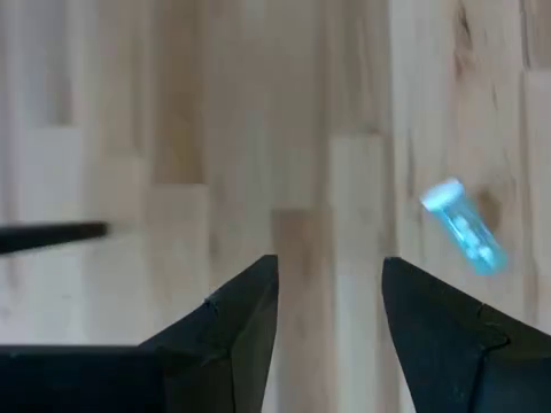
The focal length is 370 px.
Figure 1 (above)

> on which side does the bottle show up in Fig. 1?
right
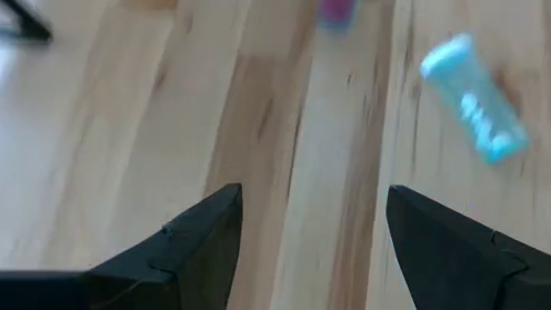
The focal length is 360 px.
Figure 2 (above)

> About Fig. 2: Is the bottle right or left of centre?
right
